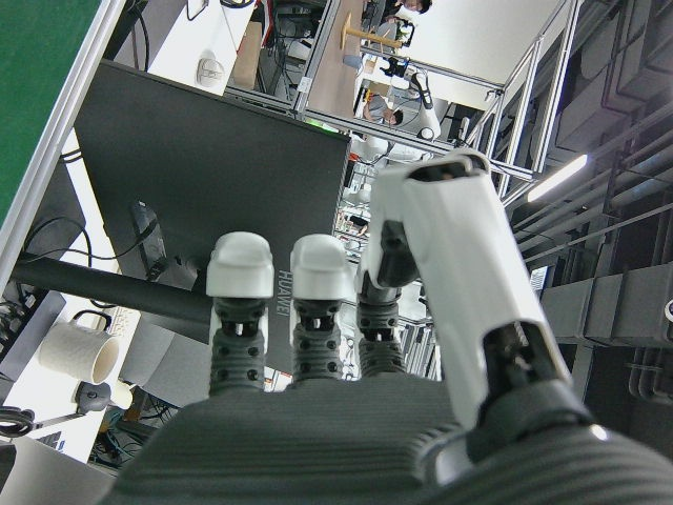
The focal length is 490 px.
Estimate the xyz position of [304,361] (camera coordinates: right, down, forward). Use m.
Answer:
(-0.013, 0.041, 0.192)

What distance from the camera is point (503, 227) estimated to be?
0.101 m

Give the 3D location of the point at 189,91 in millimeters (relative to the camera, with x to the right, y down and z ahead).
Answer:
(-146, -162, 480)

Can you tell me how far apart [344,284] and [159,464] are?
4.25 inches

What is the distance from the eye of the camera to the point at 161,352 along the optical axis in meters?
1.710

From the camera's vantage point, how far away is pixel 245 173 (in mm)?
524

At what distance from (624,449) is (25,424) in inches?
30.07

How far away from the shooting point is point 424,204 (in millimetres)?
106

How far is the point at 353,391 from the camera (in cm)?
11.4

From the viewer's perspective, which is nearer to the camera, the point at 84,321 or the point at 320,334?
the point at 320,334

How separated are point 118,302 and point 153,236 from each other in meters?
0.101

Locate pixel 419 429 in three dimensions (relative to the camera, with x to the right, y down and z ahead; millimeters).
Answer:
(16, 34, 97)

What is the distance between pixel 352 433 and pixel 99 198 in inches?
24.78

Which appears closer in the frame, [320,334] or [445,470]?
[445,470]

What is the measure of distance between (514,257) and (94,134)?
563 mm

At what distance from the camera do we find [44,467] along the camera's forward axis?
0.728 metres

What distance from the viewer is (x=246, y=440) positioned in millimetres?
96

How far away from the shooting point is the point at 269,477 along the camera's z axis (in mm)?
88

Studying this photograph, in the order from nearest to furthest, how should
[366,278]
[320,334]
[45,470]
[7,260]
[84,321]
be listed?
[366,278]
[320,334]
[7,260]
[45,470]
[84,321]

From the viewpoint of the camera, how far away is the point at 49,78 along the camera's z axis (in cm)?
24.4

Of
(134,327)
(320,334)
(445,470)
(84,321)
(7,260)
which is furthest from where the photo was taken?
(134,327)

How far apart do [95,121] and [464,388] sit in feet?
1.828

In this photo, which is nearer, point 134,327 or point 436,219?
point 436,219
